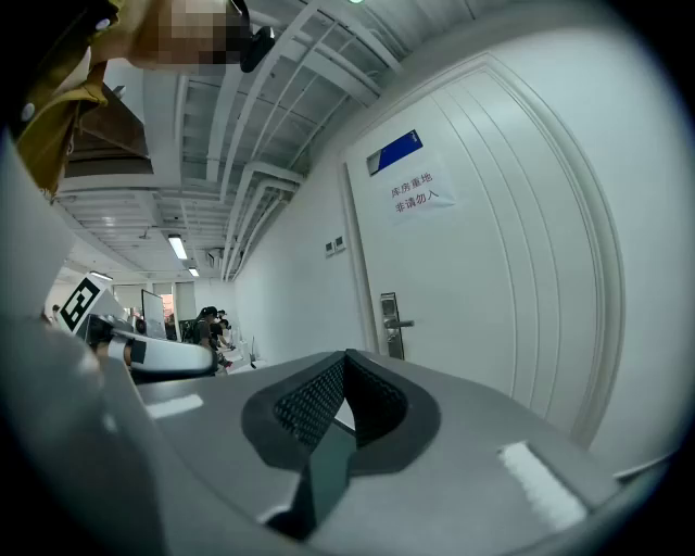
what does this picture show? a fisheye view from a gripper in an indoor workspace, facing a closed white door with a paper notice on it, with people in the background on the left.
Which is nearer to us in this shot, point (454, 266) or point (232, 218)? point (454, 266)
Along the viewing direction, how far away is point (329, 291)? (in cm) Leave out the unit. 112.2
Tell me how far it is between the point at (390, 325) and point (327, 167). (in cm) Leave out the unit. 112.7
Need the closer of the point at (390, 325) and point (482, 356) to the camera. point (482, 356)
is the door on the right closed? yes, the white door is shut.
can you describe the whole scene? a gray gripper with dark textured fingers fills the bottom of a wide fisheye view, and a white door with a blue sign, a paper notice and a metal handle stands on the right. on the left, a long room stretches back with people, ceiling lights and exposed white pipes overhead. someone in a mustard-colored top with a blurred face leans in at the top left.
